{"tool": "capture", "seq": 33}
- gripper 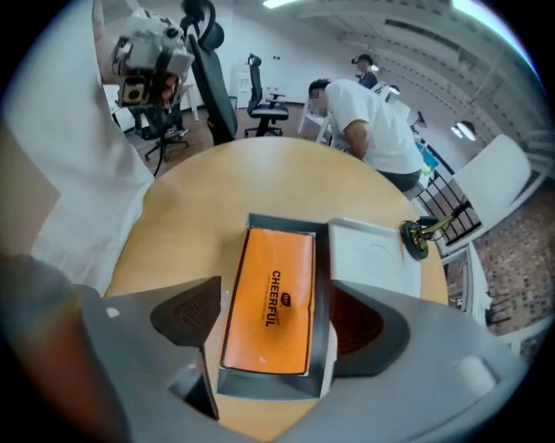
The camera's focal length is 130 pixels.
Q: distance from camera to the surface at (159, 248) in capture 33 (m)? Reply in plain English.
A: The camera is 0.214 m from the surface at (159, 248) in capture 33.
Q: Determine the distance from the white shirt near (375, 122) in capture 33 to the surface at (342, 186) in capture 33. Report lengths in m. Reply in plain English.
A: The distance is about 0.399 m.
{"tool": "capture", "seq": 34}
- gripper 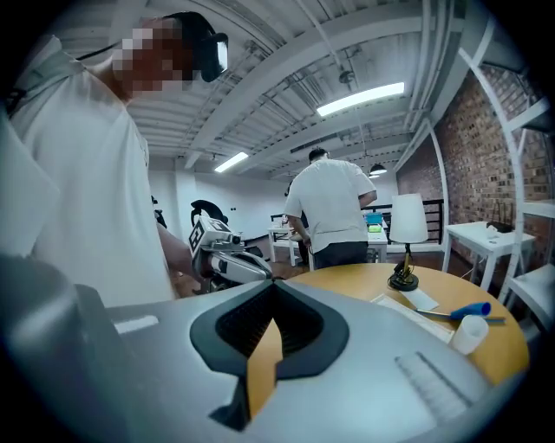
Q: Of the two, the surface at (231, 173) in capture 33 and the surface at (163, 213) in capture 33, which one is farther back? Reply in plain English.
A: That would be the surface at (231, 173) in capture 33.
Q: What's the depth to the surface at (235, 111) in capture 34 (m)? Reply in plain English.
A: About 1.851 m from the camera.
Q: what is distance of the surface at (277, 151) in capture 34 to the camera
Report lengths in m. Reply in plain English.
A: That's 3.588 m.
